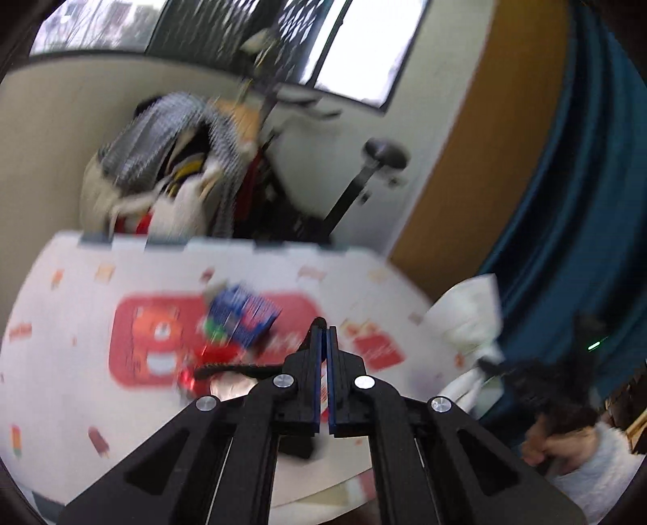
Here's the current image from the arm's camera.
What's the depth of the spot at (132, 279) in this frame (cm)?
Approx. 36.4cm.
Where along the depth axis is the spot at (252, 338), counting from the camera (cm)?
Approx. 33.2cm.
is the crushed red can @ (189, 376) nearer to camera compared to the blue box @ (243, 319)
Yes.
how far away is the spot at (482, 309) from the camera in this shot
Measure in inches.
Approx. 10.7in.
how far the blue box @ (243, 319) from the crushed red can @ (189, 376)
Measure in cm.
Approx. 11.7cm.
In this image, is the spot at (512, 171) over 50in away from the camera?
No.
